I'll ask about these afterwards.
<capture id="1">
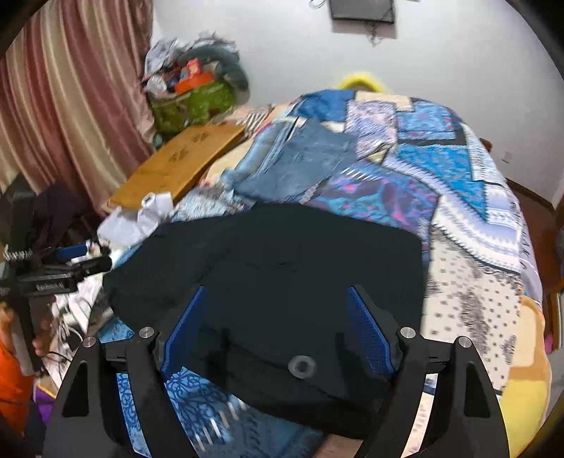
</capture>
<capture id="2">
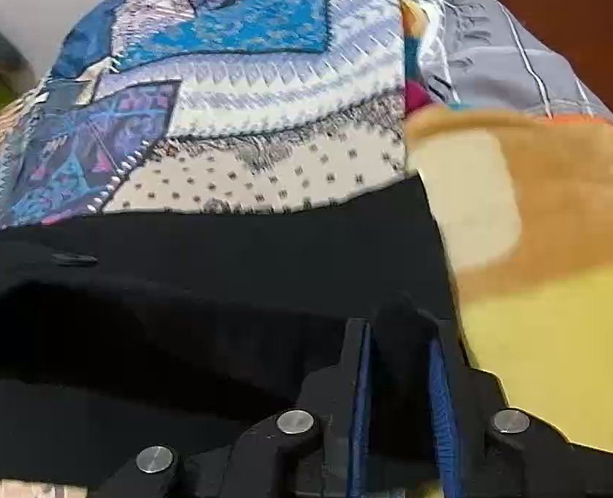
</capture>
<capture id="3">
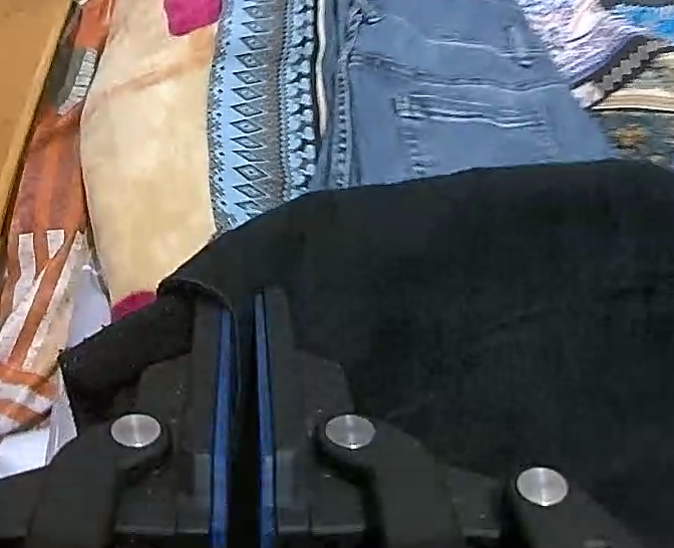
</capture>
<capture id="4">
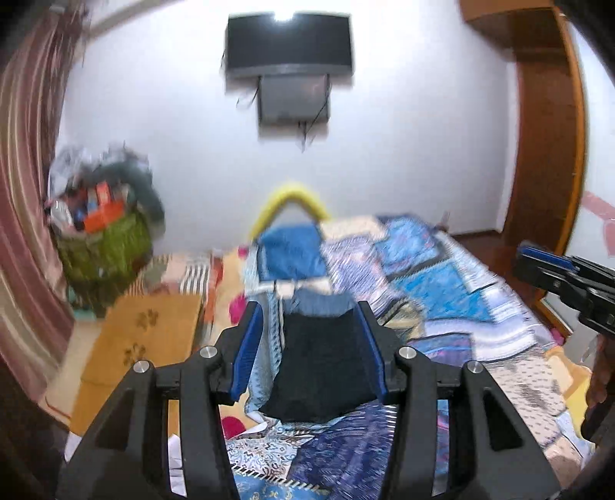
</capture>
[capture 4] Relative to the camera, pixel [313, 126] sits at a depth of 1285 mm.
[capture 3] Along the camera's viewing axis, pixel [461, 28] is 491 mm out.
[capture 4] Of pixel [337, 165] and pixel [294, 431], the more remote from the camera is pixel [337, 165].
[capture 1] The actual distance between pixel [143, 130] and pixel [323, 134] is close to 1544 mm.
